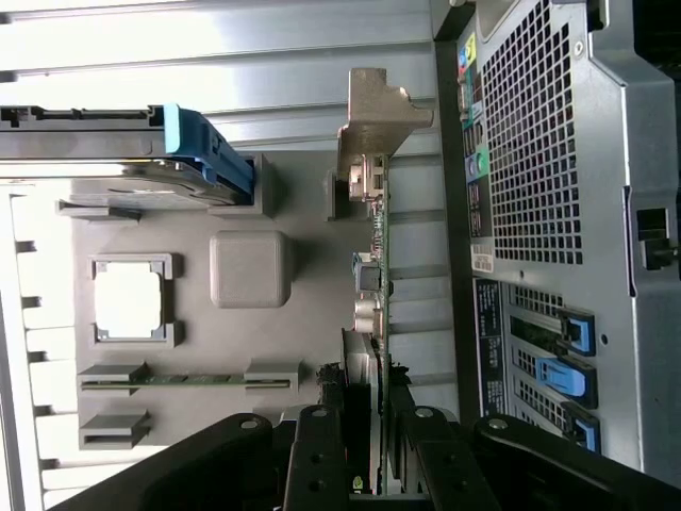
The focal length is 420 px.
Determine whether the spot at pixel [165, 300] is positioned at a distance of less than 700 millimeters from the camera. Return a boolean. Answer: True
I'd like to know which is nearer the camera: the spot at pixel [315, 369] or the spot at pixel [677, 374]. Answer: The spot at pixel [677, 374]
Length of the straight line joining the spot at pixel [677, 374] and the spot at pixel [652, 218]? A rough figure will do. Answer: 51 millimeters
Tell me how far into the scene the spot at pixel [175, 320] sits, measured from the camera. A rough figure will do. Answer: 293 millimeters
Who is nearer to the camera, the spot at pixel [652, 218] or the spot at pixel [52, 429]? Answer: The spot at pixel [652, 218]
In this picture, how far from the camera is the spot at pixel [269, 302]? A rough figure will do. Answer: 156 millimeters
need distance the spot at pixel [175, 320] to the spot at pixel [269, 302]
A rough figure will do. Answer: 165 millimeters
Please compute the straight-line distance between the spot at pixel [52, 429] and the spot at pixel [315, 369]. A rough figure will do. Answer: 200 millimeters
